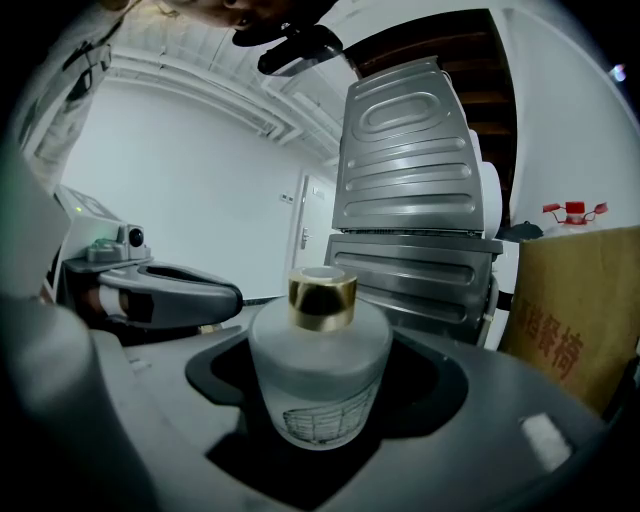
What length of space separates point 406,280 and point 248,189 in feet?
5.98

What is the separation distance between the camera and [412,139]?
0.36m

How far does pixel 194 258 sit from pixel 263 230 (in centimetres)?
84.6

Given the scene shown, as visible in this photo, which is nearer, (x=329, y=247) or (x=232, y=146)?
(x=329, y=247)

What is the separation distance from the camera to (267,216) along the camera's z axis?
1.81m

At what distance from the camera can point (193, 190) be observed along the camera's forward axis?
1.15 m

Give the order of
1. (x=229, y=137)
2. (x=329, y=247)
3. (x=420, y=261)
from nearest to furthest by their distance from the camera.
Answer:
1. (x=420, y=261)
2. (x=329, y=247)
3. (x=229, y=137)

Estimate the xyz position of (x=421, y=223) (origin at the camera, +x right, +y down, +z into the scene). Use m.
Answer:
(0.256, -0.076, 0.349)

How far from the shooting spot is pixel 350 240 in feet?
1.61

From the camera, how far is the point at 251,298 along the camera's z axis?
175.4 centimetres

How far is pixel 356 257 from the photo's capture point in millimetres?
472

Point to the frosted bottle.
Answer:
(317,370)

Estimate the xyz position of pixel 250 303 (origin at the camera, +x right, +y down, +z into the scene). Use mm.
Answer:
(-907, 637, 1722)

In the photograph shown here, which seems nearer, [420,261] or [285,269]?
[420,261]

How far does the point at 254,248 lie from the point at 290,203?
0.79 meters

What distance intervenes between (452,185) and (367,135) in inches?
13.98

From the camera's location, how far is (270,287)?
1940mm

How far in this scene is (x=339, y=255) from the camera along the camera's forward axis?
1.694ft
